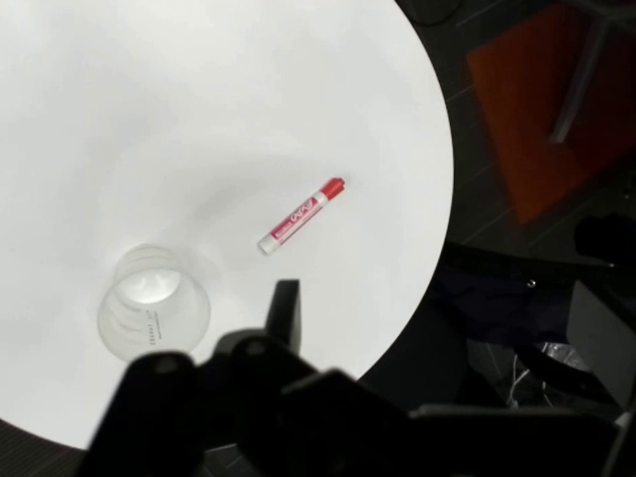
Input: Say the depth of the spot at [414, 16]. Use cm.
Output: About 131.8 centimeters from the camera.
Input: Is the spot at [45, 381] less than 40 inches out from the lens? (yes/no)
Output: yes
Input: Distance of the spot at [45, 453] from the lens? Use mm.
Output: About 1293 millimeters.
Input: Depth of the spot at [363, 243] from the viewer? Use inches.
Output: Roughly 24.2 inches from the viewpoint.
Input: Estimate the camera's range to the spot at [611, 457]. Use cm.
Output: 7.3 centimeters or so.
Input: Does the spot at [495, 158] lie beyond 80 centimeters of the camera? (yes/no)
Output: yes
